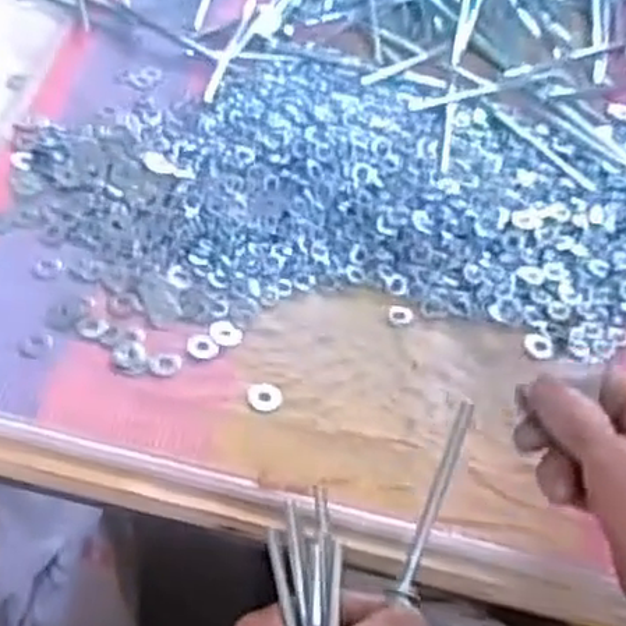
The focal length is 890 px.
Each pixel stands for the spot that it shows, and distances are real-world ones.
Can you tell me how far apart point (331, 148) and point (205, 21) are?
0.222m

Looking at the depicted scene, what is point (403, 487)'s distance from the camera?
0.489m

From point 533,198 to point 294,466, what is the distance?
26.0 centimetres

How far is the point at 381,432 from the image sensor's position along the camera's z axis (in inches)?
20.14

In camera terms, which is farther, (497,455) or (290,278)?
(290,278)

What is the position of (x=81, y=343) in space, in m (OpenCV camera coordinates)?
(-0.142, 0.019, 0.527)

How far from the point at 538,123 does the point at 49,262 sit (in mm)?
373

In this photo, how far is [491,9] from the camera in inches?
30.21

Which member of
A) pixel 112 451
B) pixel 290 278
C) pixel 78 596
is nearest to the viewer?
pixel 112 451

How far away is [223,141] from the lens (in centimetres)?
62.9

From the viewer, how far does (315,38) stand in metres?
0.753

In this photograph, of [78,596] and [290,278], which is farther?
[78,596]

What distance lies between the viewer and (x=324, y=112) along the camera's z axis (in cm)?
65.4

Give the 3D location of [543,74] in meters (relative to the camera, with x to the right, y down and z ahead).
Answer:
(0.168, -0.178, 0.741)

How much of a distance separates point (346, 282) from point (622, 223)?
0.183 meters

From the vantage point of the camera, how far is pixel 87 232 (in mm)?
593

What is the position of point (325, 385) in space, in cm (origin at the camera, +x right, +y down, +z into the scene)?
(0.5, 4.4, 52.9)

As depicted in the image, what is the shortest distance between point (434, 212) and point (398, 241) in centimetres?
3.1

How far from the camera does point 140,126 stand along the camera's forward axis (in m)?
0.667

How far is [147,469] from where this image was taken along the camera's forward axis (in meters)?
0.474

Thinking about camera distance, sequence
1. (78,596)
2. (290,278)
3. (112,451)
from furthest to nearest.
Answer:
(78,596) → (290,278) → (112,451)

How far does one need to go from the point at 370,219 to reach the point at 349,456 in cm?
17.4
